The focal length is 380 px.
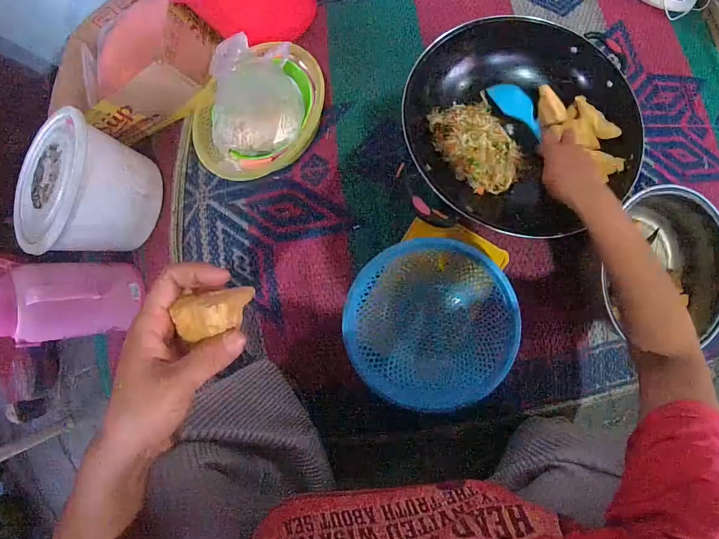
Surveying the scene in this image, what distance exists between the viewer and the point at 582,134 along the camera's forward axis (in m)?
0.468

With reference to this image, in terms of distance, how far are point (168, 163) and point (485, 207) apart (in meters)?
0.597

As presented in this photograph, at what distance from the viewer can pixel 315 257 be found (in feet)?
1.957

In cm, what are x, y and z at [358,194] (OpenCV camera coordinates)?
(-0.4, -11.7, 58.4)

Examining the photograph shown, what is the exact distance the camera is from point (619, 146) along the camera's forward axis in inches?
17.36

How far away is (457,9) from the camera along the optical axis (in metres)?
0.556

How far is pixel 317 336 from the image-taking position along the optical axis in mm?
605

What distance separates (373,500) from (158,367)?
0.183 m

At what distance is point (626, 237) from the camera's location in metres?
0.294

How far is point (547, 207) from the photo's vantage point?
0.522 m

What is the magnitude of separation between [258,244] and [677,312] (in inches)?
23.24

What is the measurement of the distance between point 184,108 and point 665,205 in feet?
2.903

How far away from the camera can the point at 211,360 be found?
19.6 centimetres

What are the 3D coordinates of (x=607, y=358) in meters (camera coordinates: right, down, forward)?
(0.393, 0.148, 0.500)

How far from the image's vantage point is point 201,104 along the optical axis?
579 mm

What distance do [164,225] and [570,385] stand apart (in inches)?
30.48

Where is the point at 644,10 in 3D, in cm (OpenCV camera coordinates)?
(54.0, -54.6, 46.3)

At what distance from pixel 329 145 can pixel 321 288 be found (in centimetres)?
23.3
